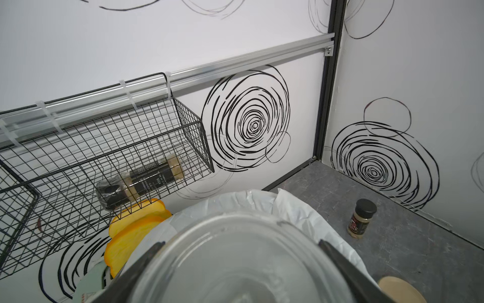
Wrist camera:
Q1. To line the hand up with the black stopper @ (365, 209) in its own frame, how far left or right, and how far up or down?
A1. right by 297 millimetres; down by 203 millimetres

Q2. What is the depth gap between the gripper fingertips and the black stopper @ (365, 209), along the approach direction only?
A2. 236 millimetres

